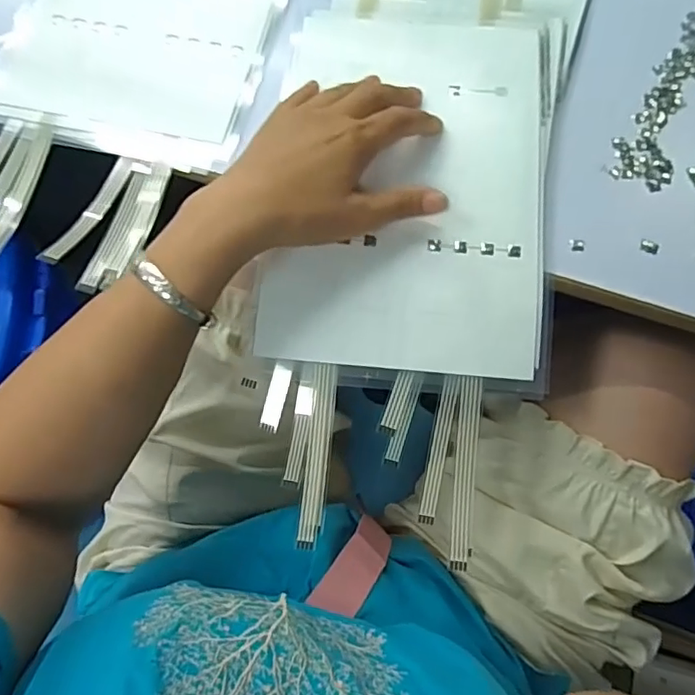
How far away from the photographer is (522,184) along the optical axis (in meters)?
0.377

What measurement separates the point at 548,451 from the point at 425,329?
0.140 m

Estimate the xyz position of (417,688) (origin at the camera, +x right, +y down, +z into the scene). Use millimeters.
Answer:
(35, 172, 285)

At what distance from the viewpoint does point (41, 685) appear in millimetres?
242

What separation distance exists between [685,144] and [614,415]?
18.7cm

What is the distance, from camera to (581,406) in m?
0.411

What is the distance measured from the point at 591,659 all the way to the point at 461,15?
0.476m

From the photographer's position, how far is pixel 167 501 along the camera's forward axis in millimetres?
431

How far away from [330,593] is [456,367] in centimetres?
16.8

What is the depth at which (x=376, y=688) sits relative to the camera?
277mm

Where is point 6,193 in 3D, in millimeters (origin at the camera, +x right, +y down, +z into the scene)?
(-230, -102, 388)

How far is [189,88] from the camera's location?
40.9 cm

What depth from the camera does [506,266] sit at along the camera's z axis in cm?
36.0

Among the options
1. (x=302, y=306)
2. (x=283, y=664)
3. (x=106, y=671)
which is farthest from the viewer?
(x=302, y=306)

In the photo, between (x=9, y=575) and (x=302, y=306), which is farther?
(x=302, y=306)

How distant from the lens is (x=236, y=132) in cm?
39.8

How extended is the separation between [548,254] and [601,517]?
7.20 inches

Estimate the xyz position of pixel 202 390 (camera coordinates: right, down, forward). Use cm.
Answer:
(-10.7, 3.3, 42.2)

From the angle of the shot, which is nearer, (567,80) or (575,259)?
(575,259)

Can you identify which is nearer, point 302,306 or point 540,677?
point 302,306

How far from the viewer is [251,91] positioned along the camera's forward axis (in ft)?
1.337

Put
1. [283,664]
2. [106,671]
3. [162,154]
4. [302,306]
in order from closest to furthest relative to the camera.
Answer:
1. [106,671]
2. [283,664]
3. [302,306]
4. [162,154]

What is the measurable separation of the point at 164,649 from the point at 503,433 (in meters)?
0.293
